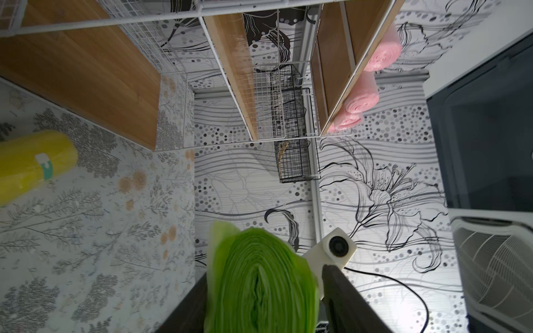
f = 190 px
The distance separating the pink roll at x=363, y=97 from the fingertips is 283 millimetres.
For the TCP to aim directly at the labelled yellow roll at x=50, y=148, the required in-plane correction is 242 millimetres to the left and 12 millimetres up.
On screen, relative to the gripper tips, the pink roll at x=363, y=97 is higher.
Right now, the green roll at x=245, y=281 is 22 millimetres from the gripper tips.
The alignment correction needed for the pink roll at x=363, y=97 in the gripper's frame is 144 millimetres to the right and 47 millimetres up.
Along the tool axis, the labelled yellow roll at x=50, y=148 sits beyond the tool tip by 131 millimetres.
